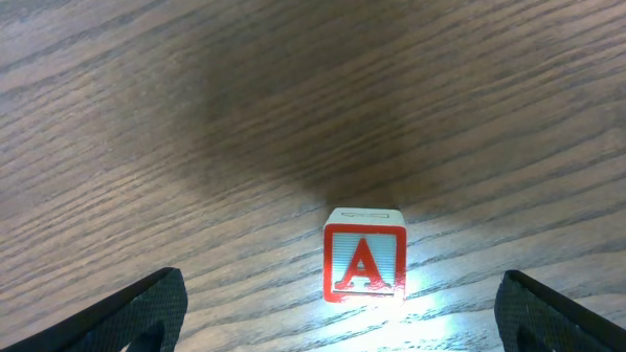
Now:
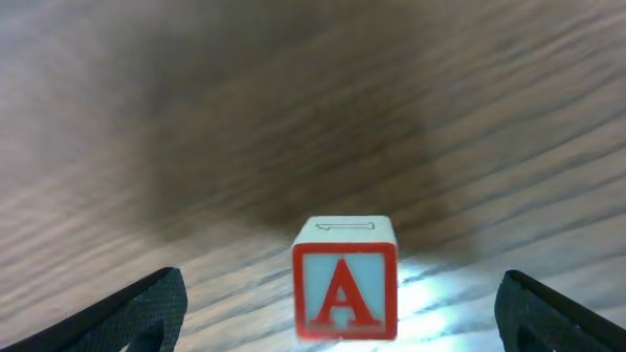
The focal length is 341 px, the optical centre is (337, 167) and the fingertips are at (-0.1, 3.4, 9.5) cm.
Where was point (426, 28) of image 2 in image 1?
[436, 59]
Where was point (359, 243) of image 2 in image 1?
[377, 226]
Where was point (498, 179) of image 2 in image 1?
[492, 184]
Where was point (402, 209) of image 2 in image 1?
[411, 204]
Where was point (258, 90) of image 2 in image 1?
[298, 102]
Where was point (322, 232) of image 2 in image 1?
[347, 217]
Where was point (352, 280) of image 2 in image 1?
[370, 254]
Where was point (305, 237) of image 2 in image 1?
[333, 220]
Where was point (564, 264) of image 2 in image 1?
[548, 258]
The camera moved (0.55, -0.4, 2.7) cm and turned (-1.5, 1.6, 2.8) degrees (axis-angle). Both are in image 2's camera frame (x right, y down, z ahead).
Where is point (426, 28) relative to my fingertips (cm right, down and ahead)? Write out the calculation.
Same point in image 1: (436, 59)
Lens distortion: small
Corrected for the turn = (436, 59) rotated by (1.5, -1.6, -2.8) degrees = (421, 45)
Disparity in y = 45 - 28 = 17 px
Pixels from centre = 45 - 167 = -122 px
Depth = (focal length * move down - pixels from centre * move ahead) / disparity = (341 * (-0.4) - (-122) * 2.7) / 17 = (-136.4 - (-329.4)) / 17 = 193 / 17 = 11.4 cm
Right of the camera = (x - centre x) * depth / focal length = (426 - 337) * 11.4 / 341 = 3.0 cm
Down from the camera = (y - centre y) * depth / focal length = (28 - 167) * 11.4 / 341 = -4.6 cm
From the fingertips = (right, down, depth) - fingertips = (3.0, -4.6, 11.4) - (-0.1, 3.4, 9.5) = (3.1, -8.0, 1.9) cm
Between the fingers? no
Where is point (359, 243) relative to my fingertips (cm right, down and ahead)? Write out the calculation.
Same point in image 1: (377, 226)
Lens distortion: small
Corrected for the turn = (377, 226) rotated by (1.5, -1.6, -2.8) degrees = (370, 215)
Disparity in y = 215 - 243 = -28 px
Pixels from centre = 215 - 167 = 48 px
Depth = (focal length * move down - pixels from centre * move ahead) / disparity = (341 * (-0.4) - 48 * 2.7) / (-28) = (-136.4 - 129.6) / (-28) = -266 / (-28) = 9.5 cm
Right of the camera = (x - centre x) * depth / focal length = (359 - 337) * 9.5 / 341 = 0.6 cm
Down from the camera = (y - centre y) * depth / focal length = (243 - 167) * 9.5 / 341 = 2.1 cm
From the fingertips = (right, down, depth) - fingertips = (0.6, 2.1, 9.5) - (-0.1, 3.4, 9.5) = (0.7, -1.3, 0.0) cm
Between the fingers? maybe
